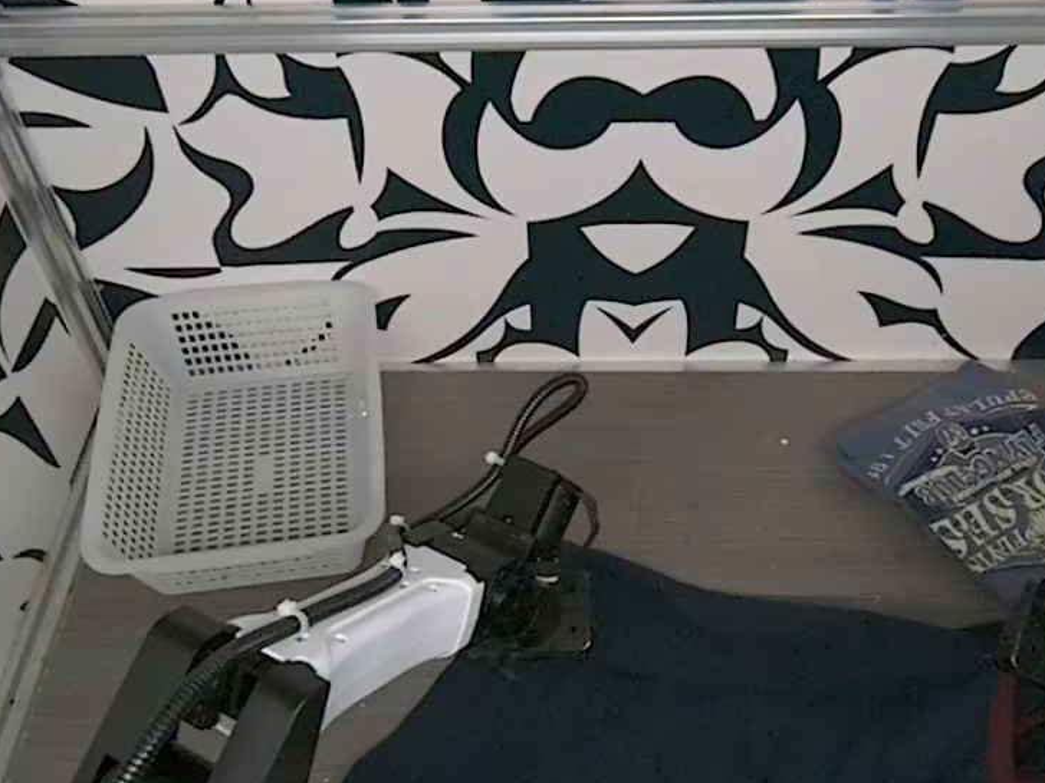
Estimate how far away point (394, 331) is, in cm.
124.4
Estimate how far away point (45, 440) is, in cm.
115.0
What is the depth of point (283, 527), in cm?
109.1
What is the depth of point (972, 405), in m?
1.152
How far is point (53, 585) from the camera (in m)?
1.111
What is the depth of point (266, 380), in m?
1.211
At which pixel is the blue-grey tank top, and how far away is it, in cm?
(983, 459), 110.2 cm
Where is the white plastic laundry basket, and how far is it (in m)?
(239, 427), 1.170 m
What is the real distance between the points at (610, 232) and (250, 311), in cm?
39.5
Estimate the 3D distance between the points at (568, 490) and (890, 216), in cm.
55.7
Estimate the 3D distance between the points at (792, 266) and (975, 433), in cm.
26.3
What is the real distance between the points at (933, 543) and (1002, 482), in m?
0.104
